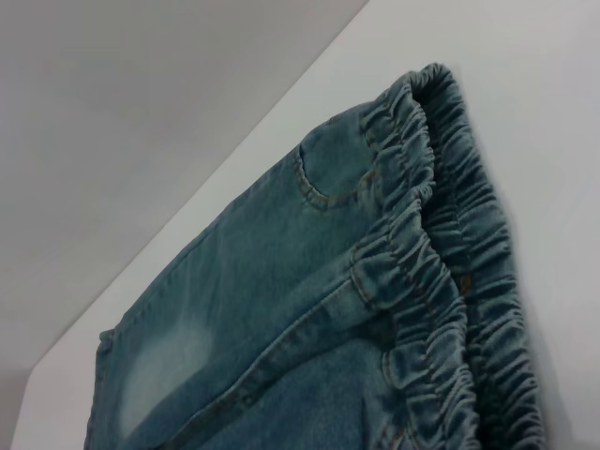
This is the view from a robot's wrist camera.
How far back from the lens is the spot at pixel (224,277)?

0.438 m

The spot at pixel (402,200) is less than 0.11 m from camera, true?

no

From where this photo was taken, how far away is the spot at pixel (430,256)?

0.239 m

Estimate depth: the spot at pixel (314,266).

0.337 m

Give me the range from the camera to the spot at pixel (279,43).

0.439 m

what is distance of the spot at pixel (203,261) to the camera

0.479 m

Could you estimate how far the spot at pixel (171,404) is from the camera?

0.380 m

